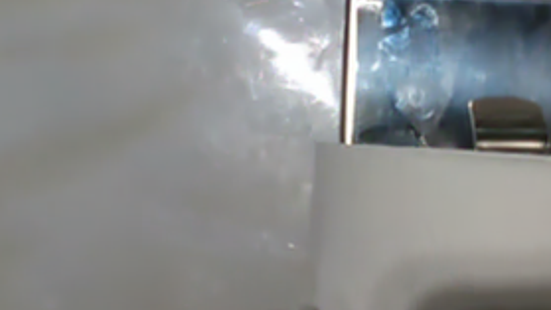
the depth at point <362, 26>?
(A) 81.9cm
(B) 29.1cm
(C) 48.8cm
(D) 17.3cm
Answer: B
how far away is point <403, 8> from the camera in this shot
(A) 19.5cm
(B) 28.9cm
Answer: B
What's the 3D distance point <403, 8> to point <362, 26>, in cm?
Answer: 1.5cm
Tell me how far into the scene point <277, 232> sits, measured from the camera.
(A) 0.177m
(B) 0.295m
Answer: B
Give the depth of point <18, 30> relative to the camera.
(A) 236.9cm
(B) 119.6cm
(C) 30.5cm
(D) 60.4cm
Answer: C
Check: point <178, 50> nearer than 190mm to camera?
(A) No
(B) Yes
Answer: A
